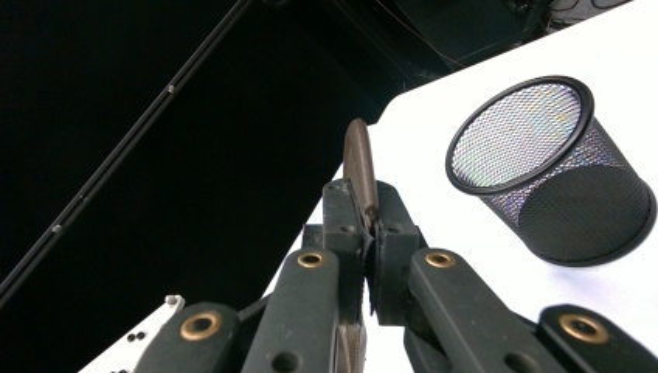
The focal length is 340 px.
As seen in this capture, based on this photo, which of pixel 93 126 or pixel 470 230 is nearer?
pixel 470 230

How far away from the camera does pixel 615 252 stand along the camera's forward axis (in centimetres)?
21.2

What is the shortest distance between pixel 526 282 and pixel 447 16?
1529 mm

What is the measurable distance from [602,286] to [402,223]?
204 millimetres

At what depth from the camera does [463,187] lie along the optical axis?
209 mm

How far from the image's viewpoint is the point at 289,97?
138.2cm

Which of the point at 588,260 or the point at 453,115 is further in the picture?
the point at 453,115

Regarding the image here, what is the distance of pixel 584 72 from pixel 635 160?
0.125 metres

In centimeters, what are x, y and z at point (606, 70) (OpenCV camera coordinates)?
(25.0, -10.4, 30.2)

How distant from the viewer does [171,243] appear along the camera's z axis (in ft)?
3.879

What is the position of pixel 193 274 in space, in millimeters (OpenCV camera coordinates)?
(-491, 321, 1223)

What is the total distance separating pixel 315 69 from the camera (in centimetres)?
144.9

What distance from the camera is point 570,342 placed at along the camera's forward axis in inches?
2.09

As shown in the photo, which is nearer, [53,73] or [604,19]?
[604,19]

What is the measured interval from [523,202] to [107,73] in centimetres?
124.6

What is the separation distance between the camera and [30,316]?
40.45 inches

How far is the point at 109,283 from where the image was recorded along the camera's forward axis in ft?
3.633
